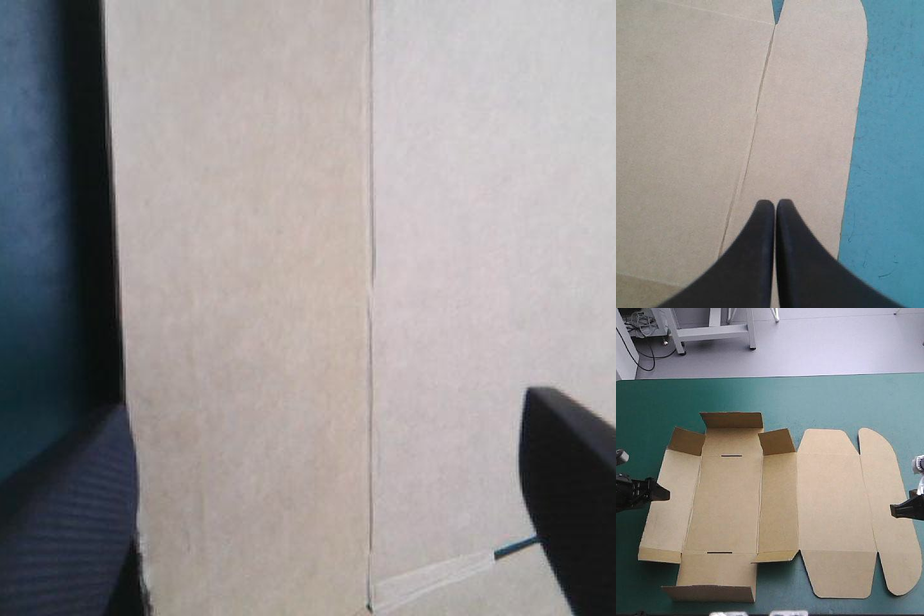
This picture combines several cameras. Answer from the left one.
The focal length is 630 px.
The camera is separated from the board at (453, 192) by 23.4 centimetres.
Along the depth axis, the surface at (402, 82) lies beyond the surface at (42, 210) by 4.6 centimetres.
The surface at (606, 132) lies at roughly 26.6 centimetres from the camera.
